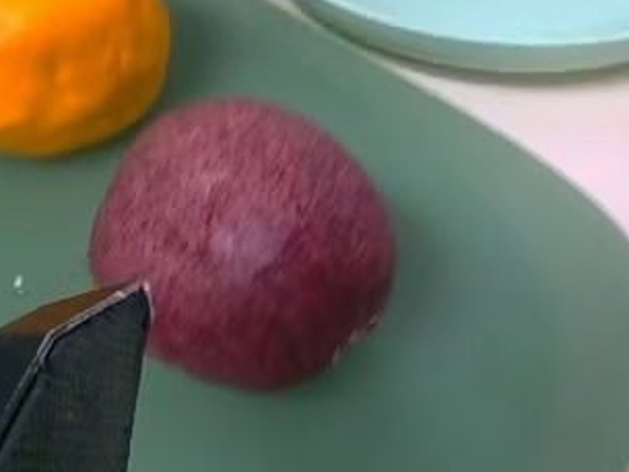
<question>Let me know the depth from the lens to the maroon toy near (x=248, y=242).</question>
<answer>Its depth is about 15.0 cm.</answer>
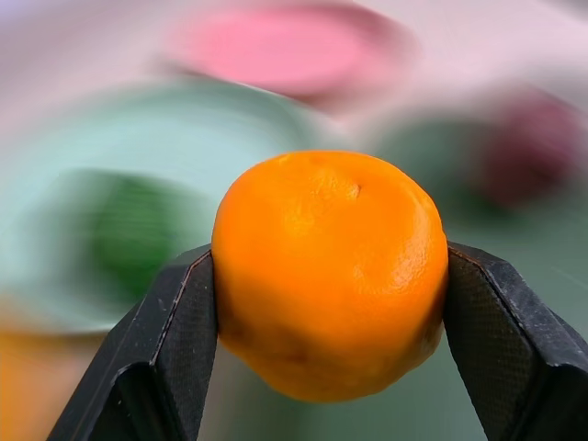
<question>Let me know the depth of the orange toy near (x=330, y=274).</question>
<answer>Its depth is about 7.7 cm.</answer>
